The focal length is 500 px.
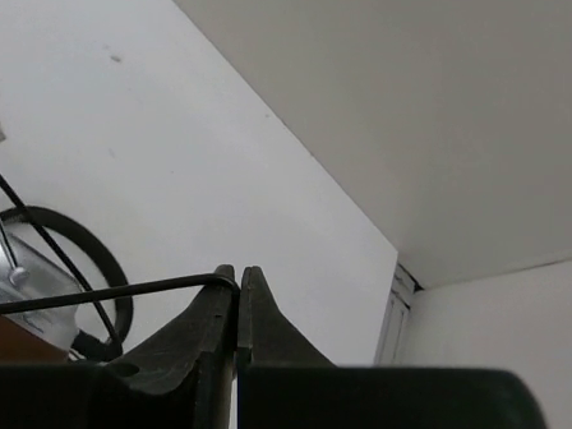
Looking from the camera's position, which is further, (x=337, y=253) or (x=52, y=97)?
(x=337, y=253)

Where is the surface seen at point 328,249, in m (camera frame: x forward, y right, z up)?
(0.725, 0.060, -0.050)

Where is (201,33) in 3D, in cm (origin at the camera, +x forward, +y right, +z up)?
(66.3, -11.4, 24.2)

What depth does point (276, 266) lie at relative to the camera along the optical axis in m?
0.640

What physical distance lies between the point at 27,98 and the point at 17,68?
32 millimetres

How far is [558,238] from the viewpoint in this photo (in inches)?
28.45

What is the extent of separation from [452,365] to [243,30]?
1.849 ft

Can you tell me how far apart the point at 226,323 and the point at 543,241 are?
743 millimetres

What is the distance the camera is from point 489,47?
0.559 meters

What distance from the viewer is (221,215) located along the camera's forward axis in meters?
0.598

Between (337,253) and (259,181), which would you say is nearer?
(259,181)

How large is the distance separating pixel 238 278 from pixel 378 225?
0.345 meters

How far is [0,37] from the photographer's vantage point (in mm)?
461

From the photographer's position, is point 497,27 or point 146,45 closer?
point 497,27

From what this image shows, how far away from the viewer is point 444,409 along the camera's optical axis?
0.106 feet

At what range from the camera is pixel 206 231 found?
1.885 ft

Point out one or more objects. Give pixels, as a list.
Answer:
- thin dark cable (31, 303)

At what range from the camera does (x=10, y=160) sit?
17.17 inches
